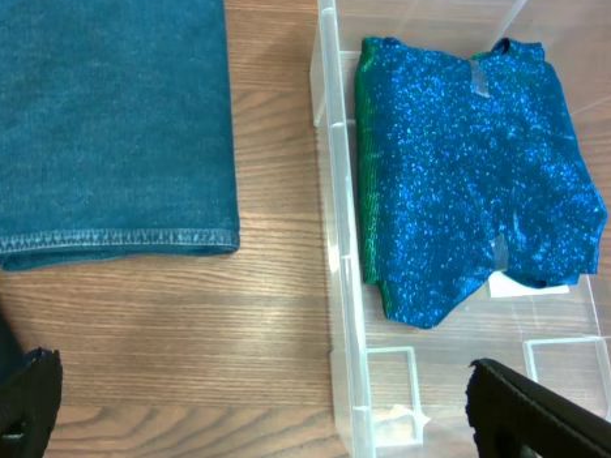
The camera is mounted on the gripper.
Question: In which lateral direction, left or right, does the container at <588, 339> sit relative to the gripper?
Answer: right

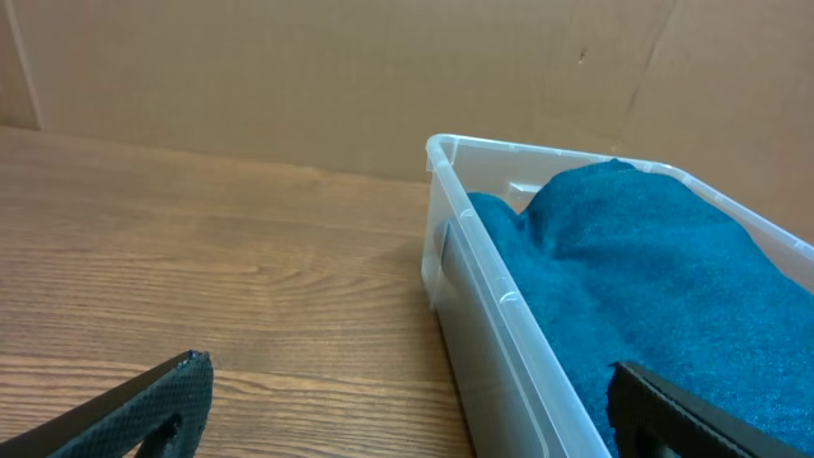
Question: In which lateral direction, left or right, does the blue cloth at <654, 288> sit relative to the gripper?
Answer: right

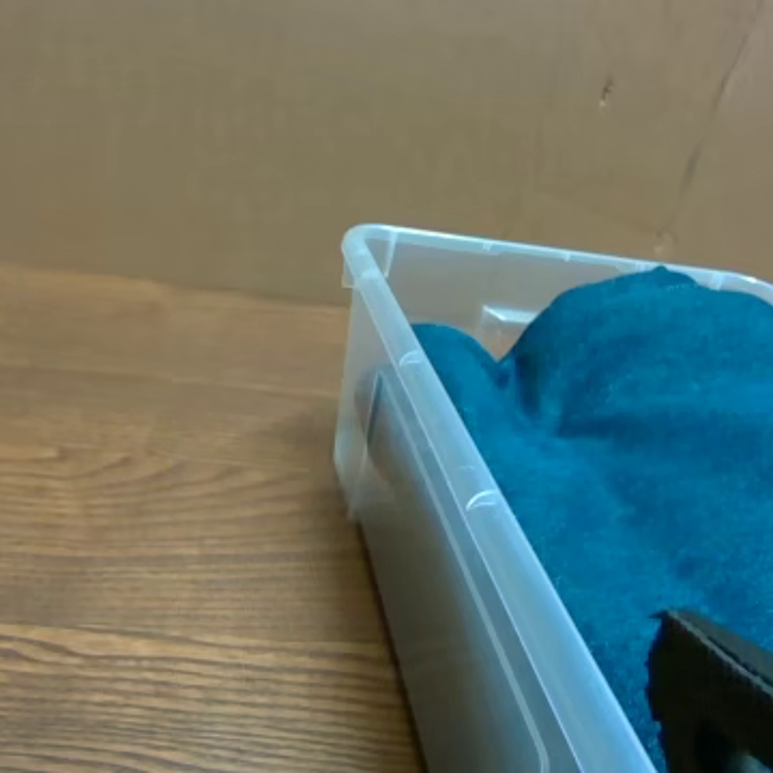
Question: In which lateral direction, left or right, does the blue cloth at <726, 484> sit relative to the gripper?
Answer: right

